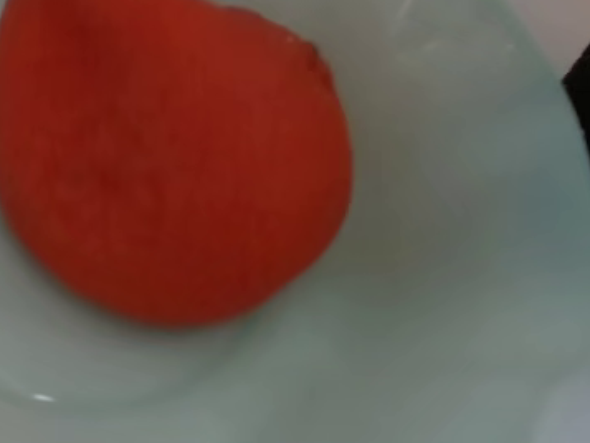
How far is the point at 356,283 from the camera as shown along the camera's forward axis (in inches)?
10.13

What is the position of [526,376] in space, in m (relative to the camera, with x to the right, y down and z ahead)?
(0.049, 0.033, 0.218)

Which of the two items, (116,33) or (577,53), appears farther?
(577,53)

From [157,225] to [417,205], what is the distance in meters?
0.074

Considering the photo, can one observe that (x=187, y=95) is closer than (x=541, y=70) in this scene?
Yes

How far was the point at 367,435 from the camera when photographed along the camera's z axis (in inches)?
8.84

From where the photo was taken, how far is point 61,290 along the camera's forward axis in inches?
9.43

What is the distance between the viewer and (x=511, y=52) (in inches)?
10.15

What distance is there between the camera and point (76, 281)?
9.16 inches

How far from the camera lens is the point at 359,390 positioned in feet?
0.770

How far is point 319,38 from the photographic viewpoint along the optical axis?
279mm

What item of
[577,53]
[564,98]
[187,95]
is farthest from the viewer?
[577,53]

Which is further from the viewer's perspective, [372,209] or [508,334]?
[372,209]

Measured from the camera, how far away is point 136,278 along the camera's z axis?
0.226m

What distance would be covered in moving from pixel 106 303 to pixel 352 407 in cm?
6.2

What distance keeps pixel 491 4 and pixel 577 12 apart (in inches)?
4.17

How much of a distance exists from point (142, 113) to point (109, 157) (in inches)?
0.50

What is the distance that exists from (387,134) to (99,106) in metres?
0.085

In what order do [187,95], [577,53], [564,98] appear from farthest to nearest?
[577,53]
[564,98]
[187,95]

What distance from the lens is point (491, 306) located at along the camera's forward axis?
0.762ft

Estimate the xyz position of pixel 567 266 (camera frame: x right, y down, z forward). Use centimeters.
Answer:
(6.1, 1.0, 22.8)

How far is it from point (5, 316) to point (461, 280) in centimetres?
10.7

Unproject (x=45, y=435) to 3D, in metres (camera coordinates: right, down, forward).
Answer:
(-0.054, 0.046, 0.218)
